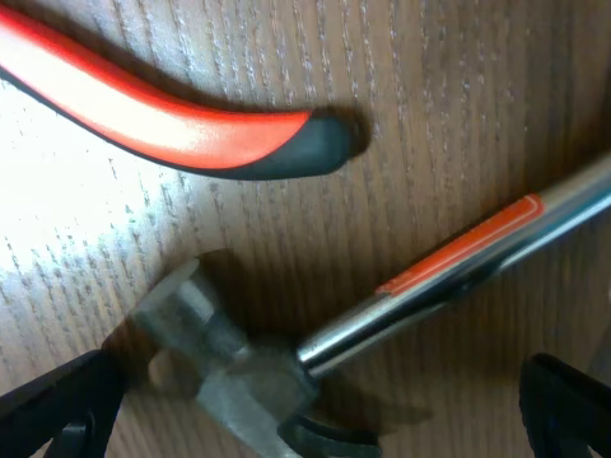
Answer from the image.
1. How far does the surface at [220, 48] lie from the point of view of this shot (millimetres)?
75 mm.
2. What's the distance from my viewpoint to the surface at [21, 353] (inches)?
3.9 in.
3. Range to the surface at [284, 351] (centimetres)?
8.6 cm.
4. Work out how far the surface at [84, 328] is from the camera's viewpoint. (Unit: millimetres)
95 mm.
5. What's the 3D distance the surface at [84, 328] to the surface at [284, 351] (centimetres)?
4.7 cm.
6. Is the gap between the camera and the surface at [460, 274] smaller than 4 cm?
No.
